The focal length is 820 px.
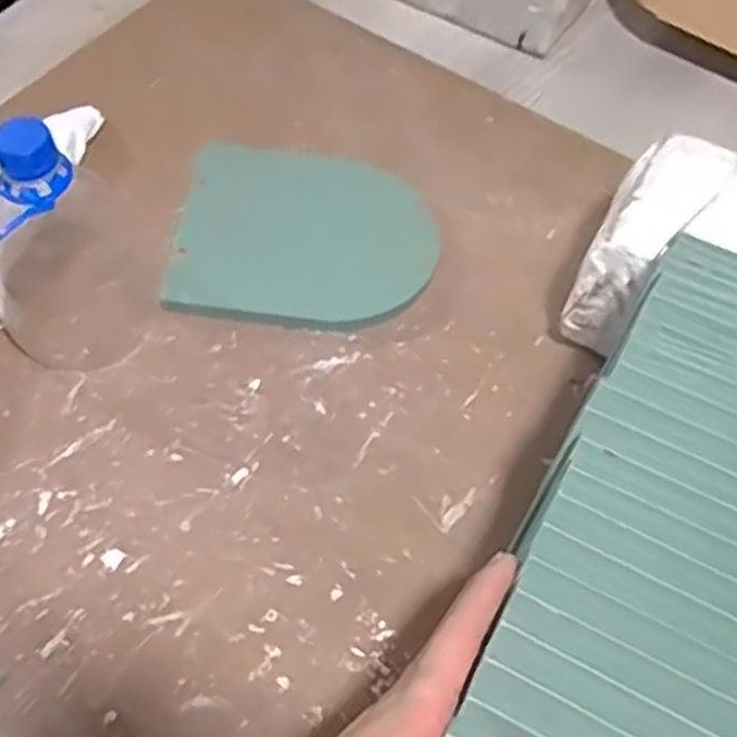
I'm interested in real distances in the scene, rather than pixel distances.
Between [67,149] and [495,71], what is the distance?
34.8cm

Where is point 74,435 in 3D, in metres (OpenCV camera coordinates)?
(-0.176, 0.040, 0.475)

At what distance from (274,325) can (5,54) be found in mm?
352

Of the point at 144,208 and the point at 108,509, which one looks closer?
the point at 108,509

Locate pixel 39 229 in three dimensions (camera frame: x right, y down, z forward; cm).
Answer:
(-22.3, -9.4, 54.6)

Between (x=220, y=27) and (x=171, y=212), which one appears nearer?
(x=171, y=212)

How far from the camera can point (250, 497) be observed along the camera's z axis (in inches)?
18.04

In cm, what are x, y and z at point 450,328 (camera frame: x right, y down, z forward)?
(5.3, -2.5, 53.6)

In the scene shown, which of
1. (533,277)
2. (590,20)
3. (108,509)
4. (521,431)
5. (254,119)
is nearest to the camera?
(108,509)

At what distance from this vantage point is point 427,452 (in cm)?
48.4

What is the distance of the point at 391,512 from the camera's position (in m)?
0.46

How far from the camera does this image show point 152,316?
1.717ft

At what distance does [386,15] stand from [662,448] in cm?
50.9

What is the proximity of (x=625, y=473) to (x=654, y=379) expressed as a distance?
0.06m

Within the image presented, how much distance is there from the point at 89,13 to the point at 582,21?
1.365 ft

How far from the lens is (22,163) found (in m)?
0.41

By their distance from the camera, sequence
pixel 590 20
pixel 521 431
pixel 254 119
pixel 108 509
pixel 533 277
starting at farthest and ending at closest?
pixel 590 20, pixel 254 119, pixel 533 277, pixel 521 431, pixel 108 509

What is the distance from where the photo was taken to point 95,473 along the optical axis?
0.46 m

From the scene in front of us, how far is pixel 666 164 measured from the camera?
0.49 meters

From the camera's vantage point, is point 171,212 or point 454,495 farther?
point 171,212

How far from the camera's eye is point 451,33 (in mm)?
715

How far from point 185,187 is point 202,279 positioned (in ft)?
0.29

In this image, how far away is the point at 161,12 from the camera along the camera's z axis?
69.0 cm
